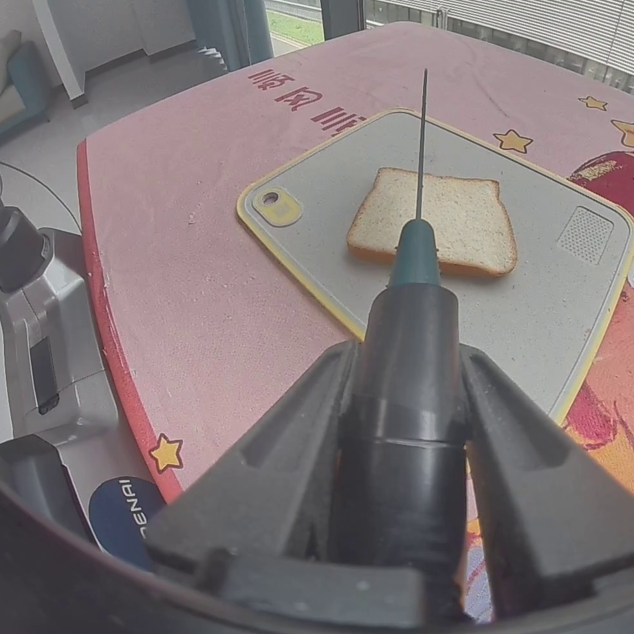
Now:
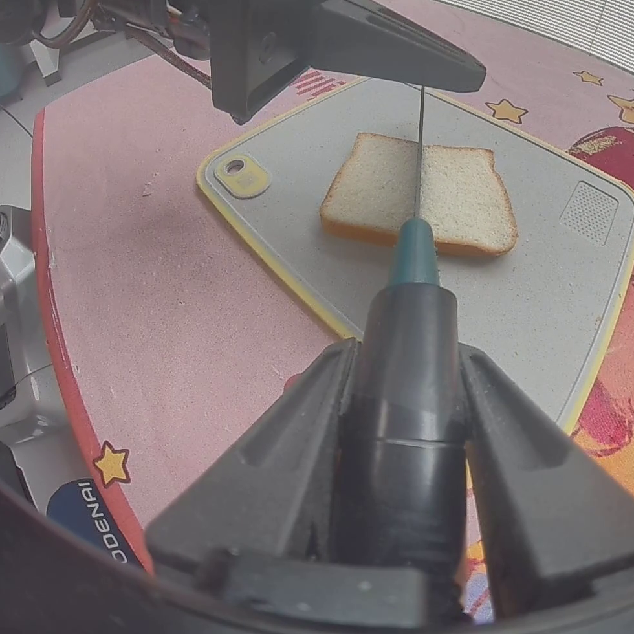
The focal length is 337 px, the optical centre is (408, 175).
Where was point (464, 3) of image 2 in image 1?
[478, 27]
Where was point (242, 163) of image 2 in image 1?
[276, 196]
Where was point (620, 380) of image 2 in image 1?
[607, 384]
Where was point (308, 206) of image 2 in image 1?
[336, 233]
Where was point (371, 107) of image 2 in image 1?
[389, 142]
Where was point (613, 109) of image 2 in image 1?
[615, 134]
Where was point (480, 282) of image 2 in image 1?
[483, 298]
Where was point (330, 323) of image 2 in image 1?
[355, 333]
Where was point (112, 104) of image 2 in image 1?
[153, 138]
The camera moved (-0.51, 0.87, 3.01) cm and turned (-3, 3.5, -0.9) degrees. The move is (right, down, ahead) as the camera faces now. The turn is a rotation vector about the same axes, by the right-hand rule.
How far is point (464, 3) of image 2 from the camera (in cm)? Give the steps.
Same point in image 1: (478, 27)
Lens distortion: too large to triangulate
Depth: about 90.7 cm
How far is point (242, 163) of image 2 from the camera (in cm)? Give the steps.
Same point in image 1: (276, 196)
Lens distortion: too large to triangulate
Depth: about 21.0 cm
